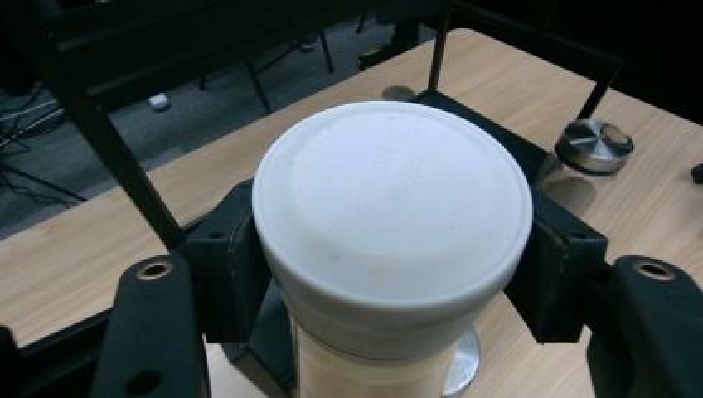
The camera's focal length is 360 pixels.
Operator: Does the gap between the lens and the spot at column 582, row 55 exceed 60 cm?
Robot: No.
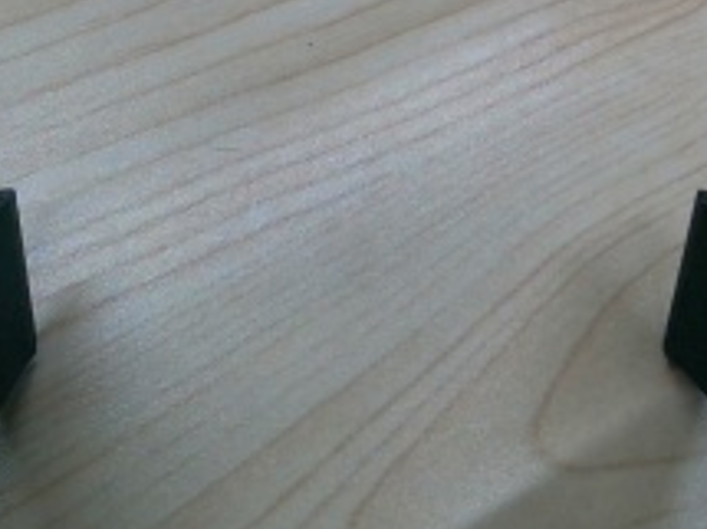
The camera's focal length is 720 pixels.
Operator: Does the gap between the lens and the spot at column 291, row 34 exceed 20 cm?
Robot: No.
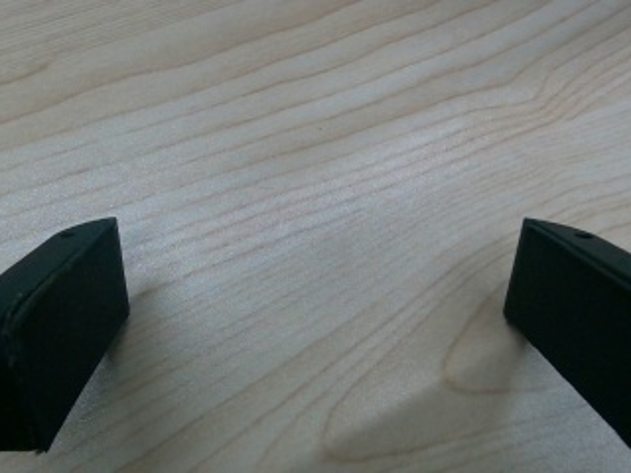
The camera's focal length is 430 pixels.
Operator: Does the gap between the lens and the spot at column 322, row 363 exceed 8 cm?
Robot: Yes.
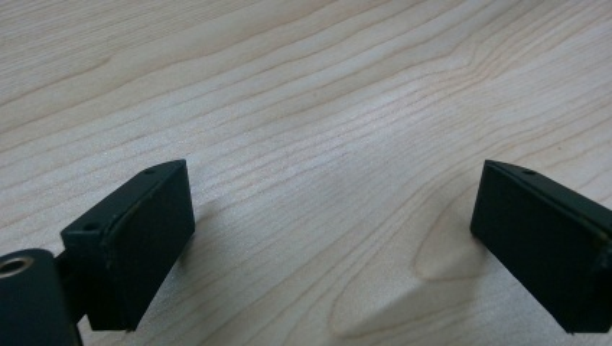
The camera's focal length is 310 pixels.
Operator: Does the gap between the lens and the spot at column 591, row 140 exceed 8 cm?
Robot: Yes.
